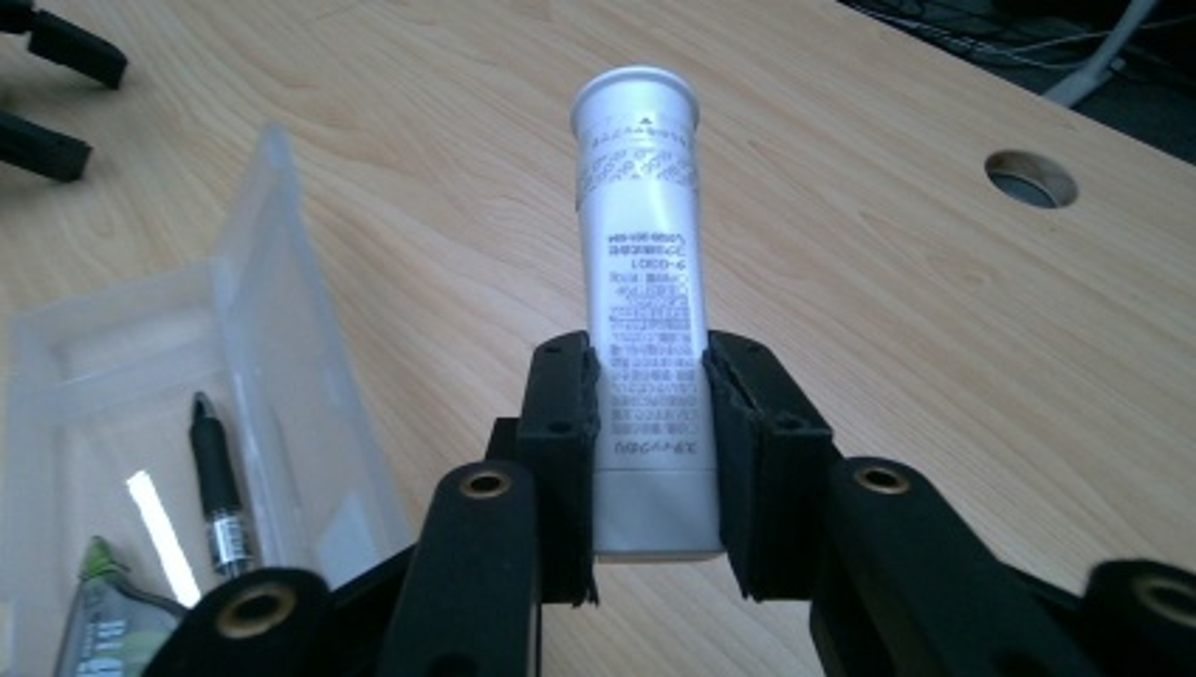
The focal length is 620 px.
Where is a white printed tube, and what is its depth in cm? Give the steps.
Location: (650, 246)
Opposite edges: (590, 316), (703, 310)
Span in pixels = √((703 - 590)² + (316 - 310)²) = 113 px
Actual span ≈ 1.8 cm
Depth = focal length · actual span / span in pixels = 620 · 1.8 / 113 = 9.9 cm
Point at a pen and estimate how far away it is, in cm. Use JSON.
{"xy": [210, 444], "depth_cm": 21.7}
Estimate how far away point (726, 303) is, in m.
0.279
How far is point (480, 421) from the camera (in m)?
0.239
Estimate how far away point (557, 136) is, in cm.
34.2
